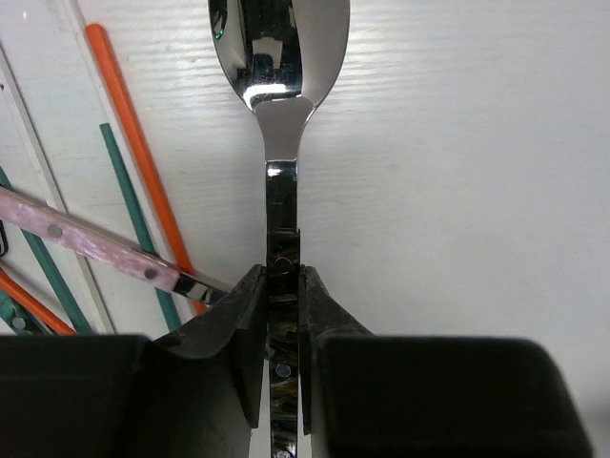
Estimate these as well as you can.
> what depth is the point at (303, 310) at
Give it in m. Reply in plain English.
The range from the camera to the point at (303, 310) is 0.096 m.
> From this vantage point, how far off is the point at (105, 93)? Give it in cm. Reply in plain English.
From the lens, the point at (105, 93) is about 16.6 cm away.
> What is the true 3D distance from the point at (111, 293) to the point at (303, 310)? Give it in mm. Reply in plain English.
The point at (303, 310) lies at a distance from the point at (111, 293) of about 140 mm.
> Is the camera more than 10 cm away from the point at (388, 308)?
Yep
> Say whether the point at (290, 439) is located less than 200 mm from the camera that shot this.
Yep
